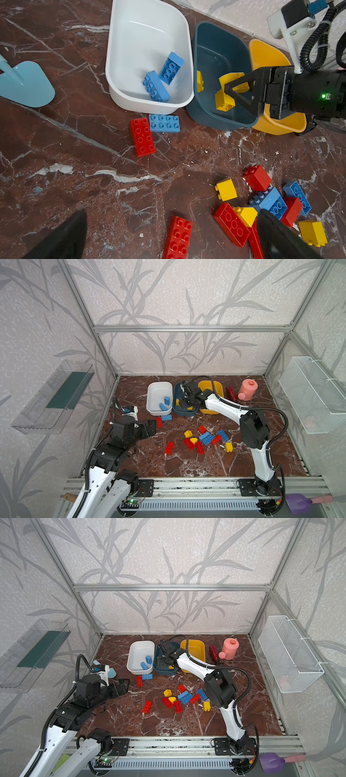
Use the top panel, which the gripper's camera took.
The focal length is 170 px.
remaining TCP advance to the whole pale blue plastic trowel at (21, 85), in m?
roughly 0.213m
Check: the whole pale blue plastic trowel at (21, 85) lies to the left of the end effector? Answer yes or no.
yes
